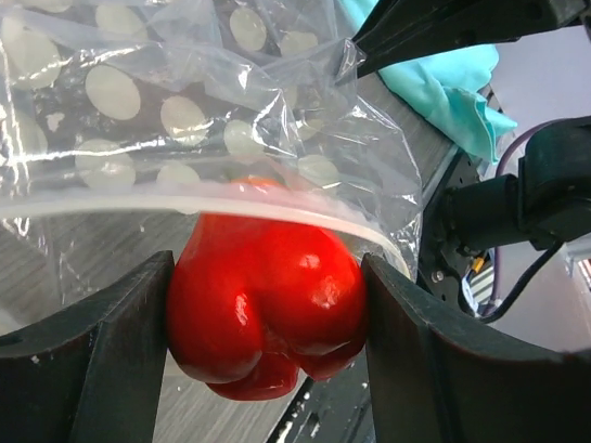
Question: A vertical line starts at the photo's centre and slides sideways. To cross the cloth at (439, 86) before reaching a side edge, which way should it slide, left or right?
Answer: right

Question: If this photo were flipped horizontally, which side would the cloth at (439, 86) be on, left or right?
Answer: left

